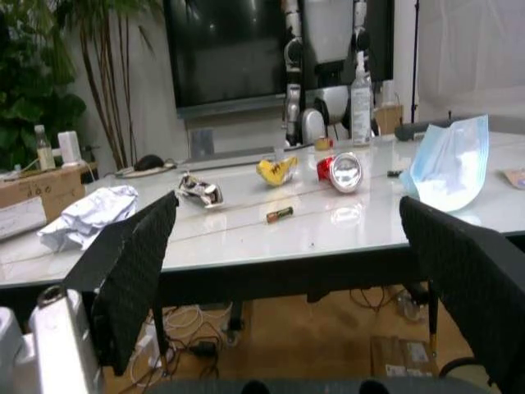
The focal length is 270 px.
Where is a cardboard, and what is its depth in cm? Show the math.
Position in the image: (396, 357)
Endpoints: (371, 357), (431, 357)
Apparent size = 431 − 371 = 60 px
Physical size ≈ 20.8 cm
Depth = focal length × physical size ÷ apparent size = 270 × 20.8 ÷ 60 = 93.6 cm
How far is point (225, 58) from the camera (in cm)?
239.8
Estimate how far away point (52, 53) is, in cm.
226.9
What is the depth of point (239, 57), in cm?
238.9
